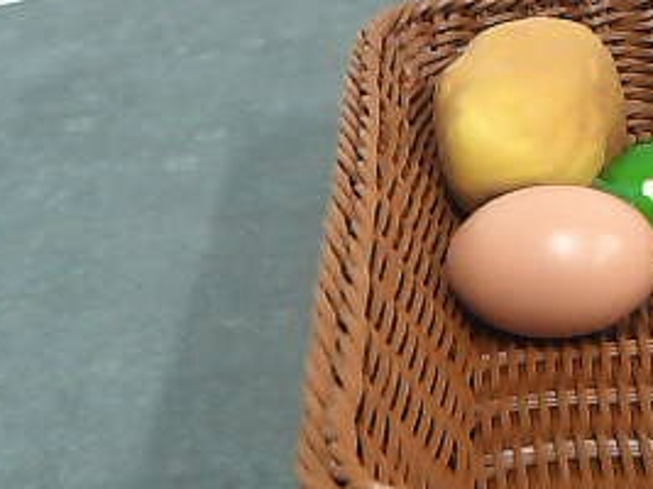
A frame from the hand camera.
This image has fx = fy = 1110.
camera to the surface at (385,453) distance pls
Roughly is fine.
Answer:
It's about 0.24 m away.
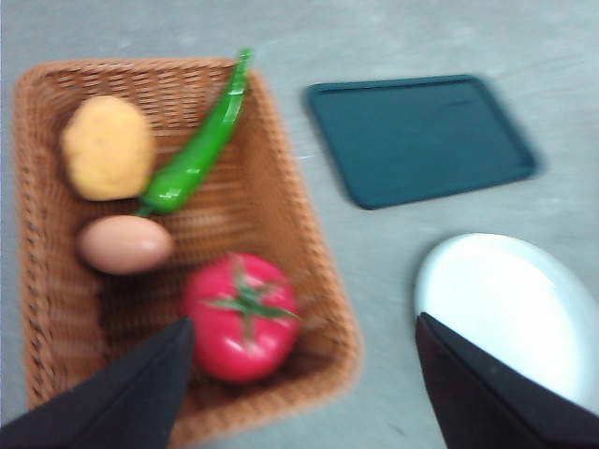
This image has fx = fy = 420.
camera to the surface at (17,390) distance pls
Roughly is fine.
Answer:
It's about 0.28 m away.
